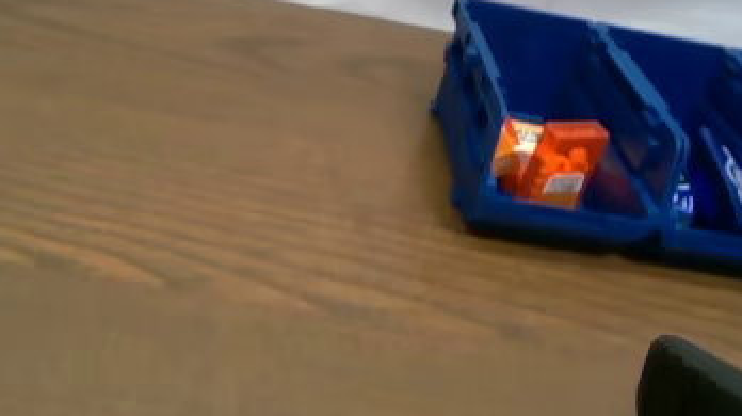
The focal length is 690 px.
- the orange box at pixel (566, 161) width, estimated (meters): 0.035
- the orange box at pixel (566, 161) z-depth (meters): 0.379
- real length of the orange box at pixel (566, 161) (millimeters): 50
